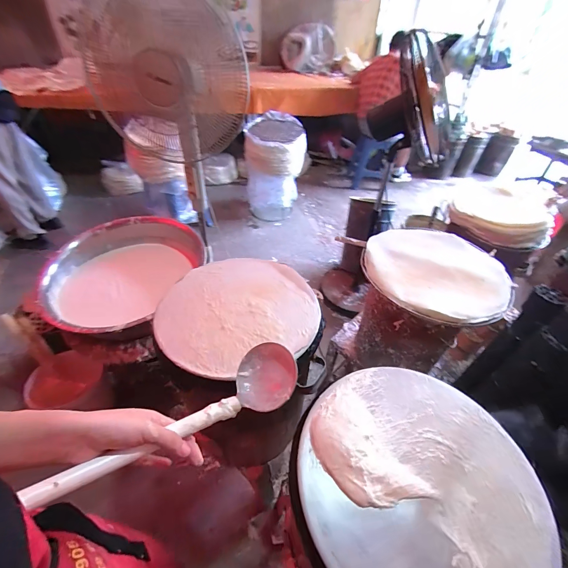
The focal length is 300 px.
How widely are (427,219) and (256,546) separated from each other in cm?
180.1

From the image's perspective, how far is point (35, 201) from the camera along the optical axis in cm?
212.4

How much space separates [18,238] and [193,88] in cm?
194.2

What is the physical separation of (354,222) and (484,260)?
3.874 feet

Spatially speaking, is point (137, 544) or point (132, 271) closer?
point (137, 544)

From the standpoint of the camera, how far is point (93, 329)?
0.840 metres

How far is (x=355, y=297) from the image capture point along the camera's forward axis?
189.2 cm

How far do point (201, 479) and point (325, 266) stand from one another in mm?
1497

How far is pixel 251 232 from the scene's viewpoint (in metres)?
2.426

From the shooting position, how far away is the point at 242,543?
3.347 feet

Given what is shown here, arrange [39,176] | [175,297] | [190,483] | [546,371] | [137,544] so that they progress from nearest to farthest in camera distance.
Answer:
[137,544]
[175,297]
[546,371]
[190,483]
[39,176]

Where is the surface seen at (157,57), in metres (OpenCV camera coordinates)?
(-0.354, -0.636, 0.854)

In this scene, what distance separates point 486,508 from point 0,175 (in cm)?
253.3

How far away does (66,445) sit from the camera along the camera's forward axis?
0.303 metres

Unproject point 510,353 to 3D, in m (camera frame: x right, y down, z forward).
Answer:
(0.833, 0.254, 1.122)

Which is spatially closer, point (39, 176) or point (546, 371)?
point (546, 371)

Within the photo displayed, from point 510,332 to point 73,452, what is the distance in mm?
1349

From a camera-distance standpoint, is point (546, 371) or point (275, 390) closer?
point (275, 390)

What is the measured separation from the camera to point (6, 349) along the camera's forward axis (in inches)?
60.29

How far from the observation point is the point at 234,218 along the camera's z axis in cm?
250.6

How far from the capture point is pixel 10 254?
195.7cm

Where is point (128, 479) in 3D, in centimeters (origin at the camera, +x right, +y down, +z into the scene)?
(-57.6, 72.8, 113.1)

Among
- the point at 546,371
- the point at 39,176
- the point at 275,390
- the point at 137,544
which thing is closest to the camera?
the point at 275,390
